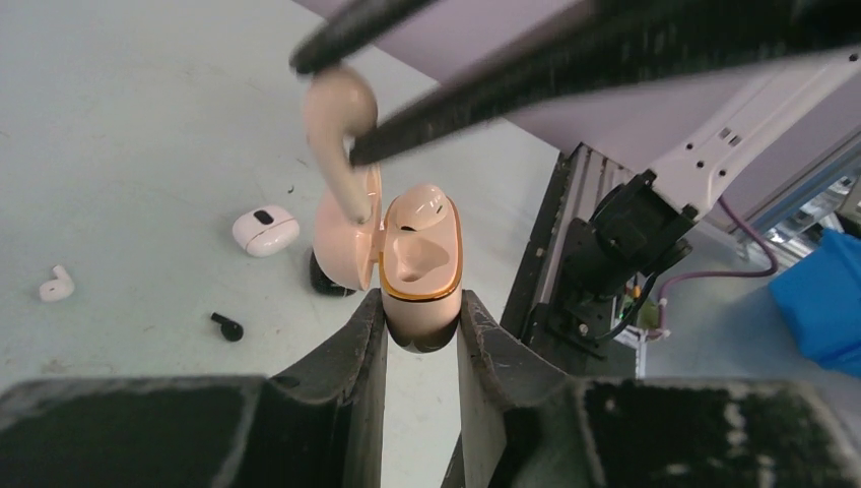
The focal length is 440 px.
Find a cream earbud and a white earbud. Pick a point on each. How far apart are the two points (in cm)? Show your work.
Cream earbud: at (339, 114), depth ~ 8.3 cm
White earbud: at (55, 290), depth ~ 30.6 cm
Difference across the image ~ 25.6 cm
Depth difference = 30.6 - 8.3 = 22.3 cm
Total distance = sqrt(difference across the image**2 + depth difference**2) = sqrt(25.6**2 + 22.3**2) = 34.0 cm
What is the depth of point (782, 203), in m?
0.664
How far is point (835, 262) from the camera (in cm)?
55.6
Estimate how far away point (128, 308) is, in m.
0.320
